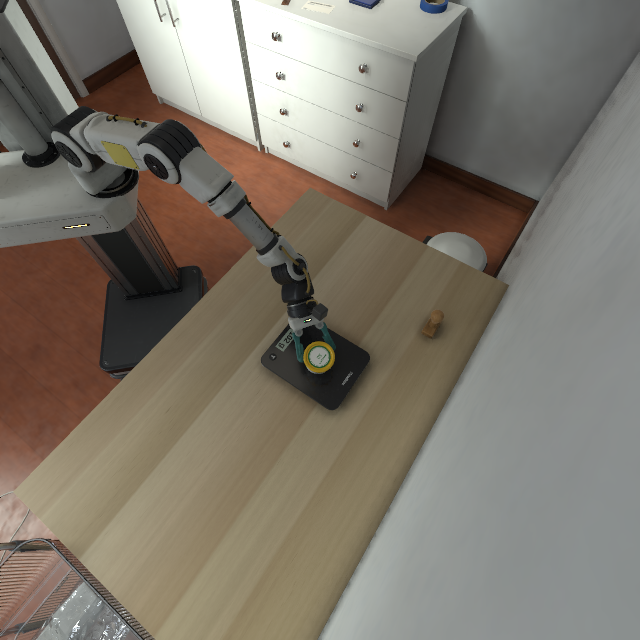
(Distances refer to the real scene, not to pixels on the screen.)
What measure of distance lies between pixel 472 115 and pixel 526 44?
0.369 metres

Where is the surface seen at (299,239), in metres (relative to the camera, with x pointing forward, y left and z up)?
(1.103, 0.060, 0.234)

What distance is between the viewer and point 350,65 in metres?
1.605

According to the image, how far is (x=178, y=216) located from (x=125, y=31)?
1682 mm

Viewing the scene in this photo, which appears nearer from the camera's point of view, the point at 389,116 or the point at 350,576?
the point at 350,576

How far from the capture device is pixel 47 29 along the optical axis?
232.2 centimetres

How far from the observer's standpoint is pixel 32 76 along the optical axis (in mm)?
842

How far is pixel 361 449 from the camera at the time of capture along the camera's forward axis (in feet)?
2.702

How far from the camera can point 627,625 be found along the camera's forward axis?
4.65 inches

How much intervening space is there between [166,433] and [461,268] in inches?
33.73

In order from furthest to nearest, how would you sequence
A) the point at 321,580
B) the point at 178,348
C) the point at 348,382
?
1. the point at 178,348
2. the point at 348,382
3. the point at 321,580

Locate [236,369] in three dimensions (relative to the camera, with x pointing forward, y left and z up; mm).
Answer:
(914, 201, -119)

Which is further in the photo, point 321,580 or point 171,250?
point 171,250

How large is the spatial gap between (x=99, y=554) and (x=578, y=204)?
3.680ft

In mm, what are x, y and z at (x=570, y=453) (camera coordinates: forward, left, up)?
(211, -139, -74)

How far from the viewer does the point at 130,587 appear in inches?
27.94

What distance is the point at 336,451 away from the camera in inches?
32.36

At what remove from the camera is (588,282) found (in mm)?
362

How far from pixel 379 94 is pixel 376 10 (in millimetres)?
324

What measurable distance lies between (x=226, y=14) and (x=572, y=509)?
2.251 m

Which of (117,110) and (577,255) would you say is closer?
(577,255)

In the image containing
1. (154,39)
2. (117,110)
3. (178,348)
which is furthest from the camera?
(117,110)

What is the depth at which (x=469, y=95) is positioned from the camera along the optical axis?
1858 mm
